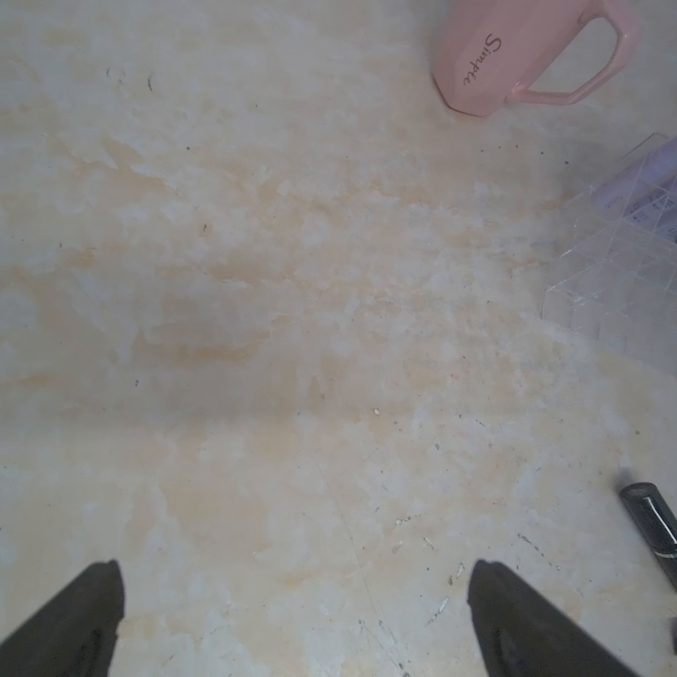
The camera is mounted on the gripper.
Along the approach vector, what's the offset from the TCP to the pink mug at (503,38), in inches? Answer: 9.3
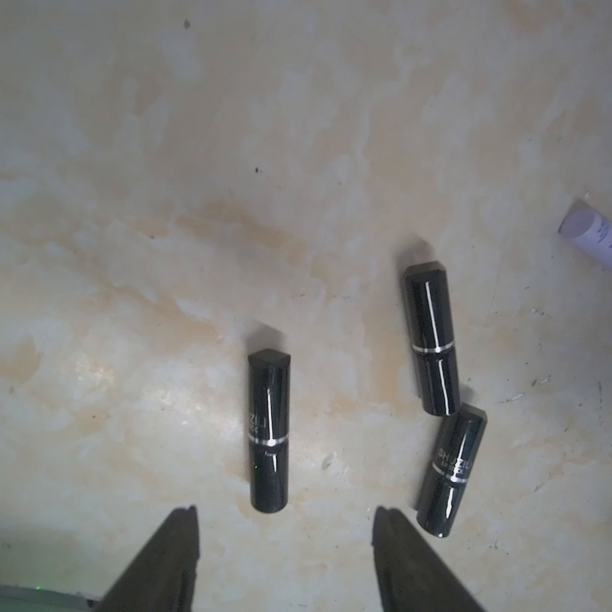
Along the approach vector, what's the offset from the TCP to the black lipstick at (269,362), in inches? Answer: 2.6
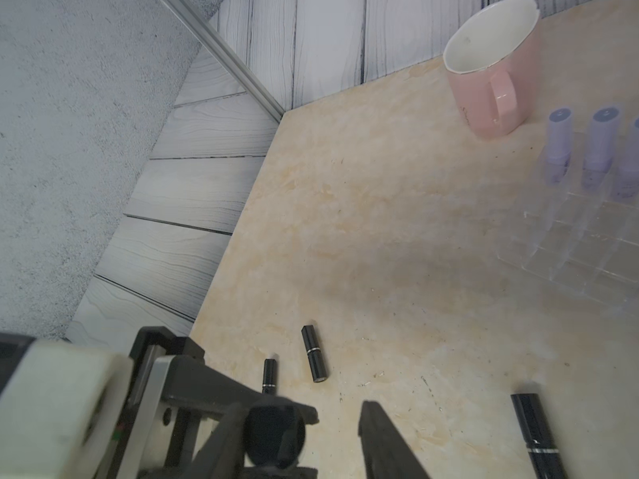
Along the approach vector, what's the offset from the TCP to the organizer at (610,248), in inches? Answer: 6.1
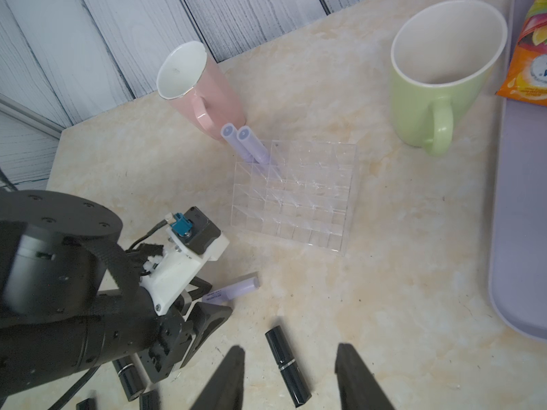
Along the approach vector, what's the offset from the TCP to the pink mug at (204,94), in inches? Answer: 10.4
